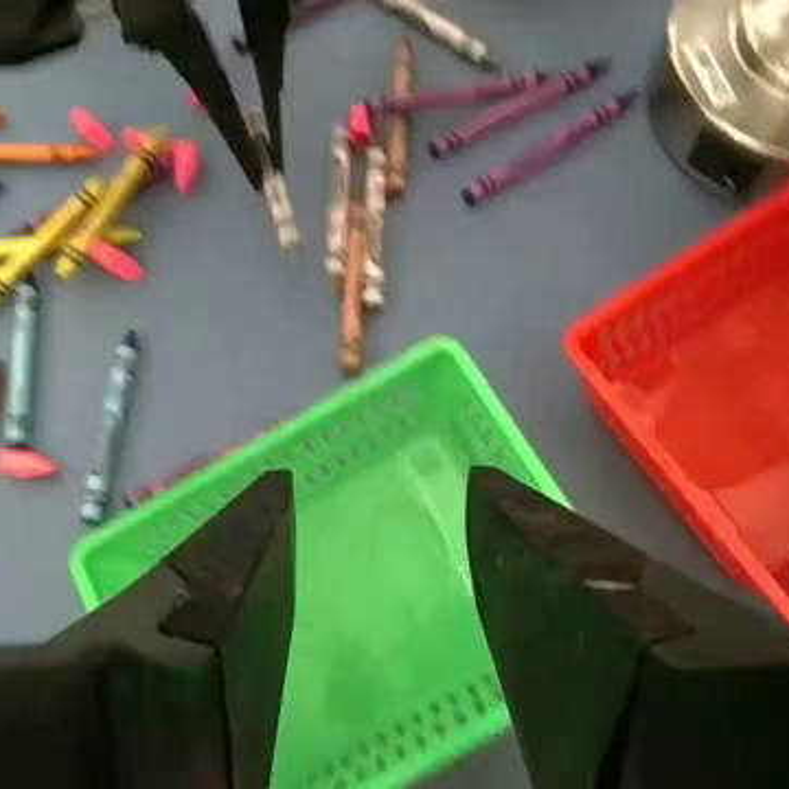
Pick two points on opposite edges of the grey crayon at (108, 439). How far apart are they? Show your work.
Actual size: about 8.7 cm
Edges: (89, 525), (133, 332)
Apparent size = sqrt((133 - 89)^2 + (525 - 332)^2) = 198 px
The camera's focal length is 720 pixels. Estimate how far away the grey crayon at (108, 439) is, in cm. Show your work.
Distance from the camera = focal length * actual size / apparent size = 720 * 8.7 / 198 = 31.6 cm
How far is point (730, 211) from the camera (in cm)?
29.6
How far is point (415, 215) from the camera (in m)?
0.322
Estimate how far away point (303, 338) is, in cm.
31.4
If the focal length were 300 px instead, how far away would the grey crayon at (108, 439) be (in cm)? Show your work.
Distance from the camera = focal length * actual size / apparent size = 300 * 8.7 / 198 = 13.2 cm
